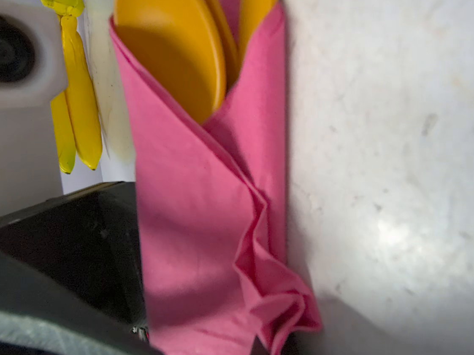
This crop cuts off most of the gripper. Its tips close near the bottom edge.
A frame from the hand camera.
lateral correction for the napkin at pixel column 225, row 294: left
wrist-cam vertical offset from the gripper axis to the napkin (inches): 0.3 up
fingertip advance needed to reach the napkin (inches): 0.5
